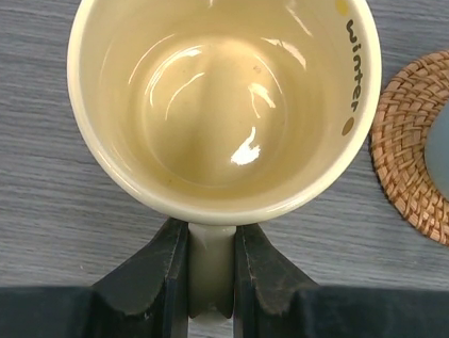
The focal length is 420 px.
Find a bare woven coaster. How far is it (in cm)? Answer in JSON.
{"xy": [416, 96], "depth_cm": 21.5}
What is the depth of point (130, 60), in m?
0.126
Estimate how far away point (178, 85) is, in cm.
14.0
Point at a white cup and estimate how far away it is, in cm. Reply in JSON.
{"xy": [225, 60], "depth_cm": 14.0}
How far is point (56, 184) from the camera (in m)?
0.203
